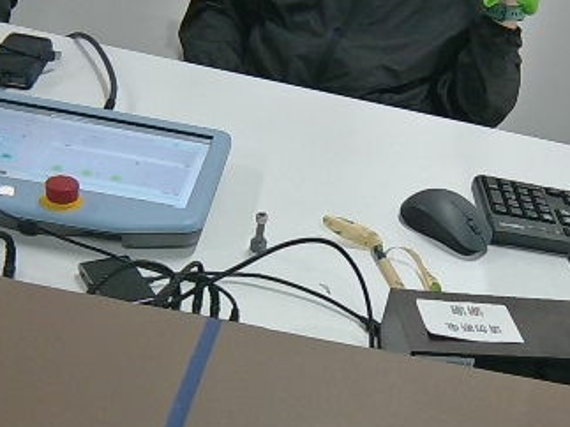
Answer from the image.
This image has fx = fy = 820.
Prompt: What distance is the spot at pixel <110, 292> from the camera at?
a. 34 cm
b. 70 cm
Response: b.

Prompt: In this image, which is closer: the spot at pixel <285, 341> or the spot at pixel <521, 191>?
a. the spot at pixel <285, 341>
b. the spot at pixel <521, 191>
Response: a.

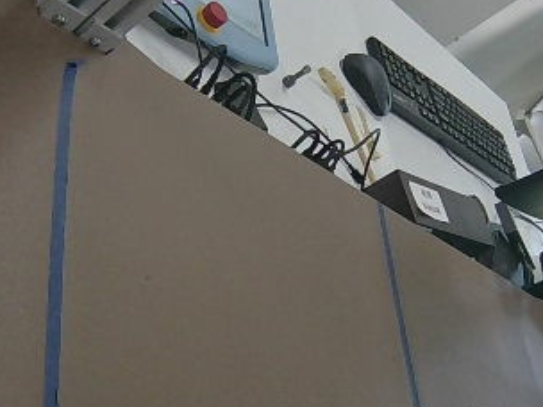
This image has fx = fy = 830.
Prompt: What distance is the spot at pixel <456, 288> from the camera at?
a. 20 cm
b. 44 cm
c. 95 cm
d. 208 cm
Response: c.

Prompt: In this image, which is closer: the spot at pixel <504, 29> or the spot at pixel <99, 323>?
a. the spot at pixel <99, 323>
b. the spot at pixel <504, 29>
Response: a.

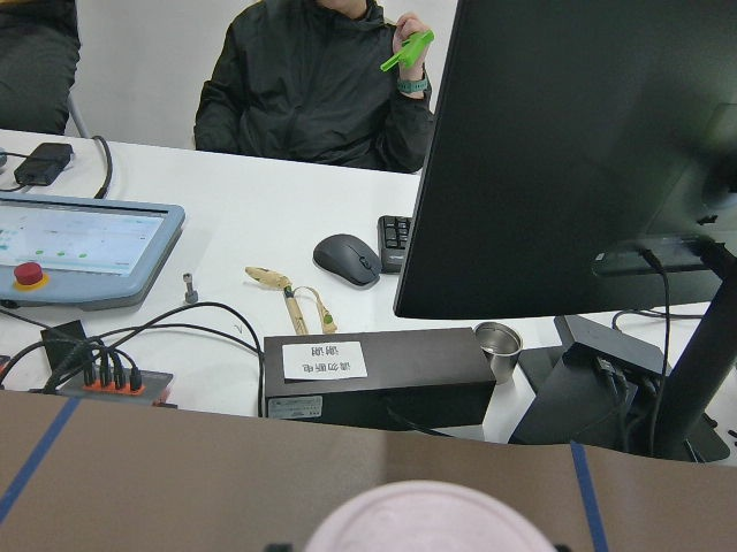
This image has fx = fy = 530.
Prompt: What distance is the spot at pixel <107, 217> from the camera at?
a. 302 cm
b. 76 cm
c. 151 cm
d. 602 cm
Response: b.

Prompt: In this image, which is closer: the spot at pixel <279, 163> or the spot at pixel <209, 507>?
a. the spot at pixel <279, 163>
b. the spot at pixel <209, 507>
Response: b.

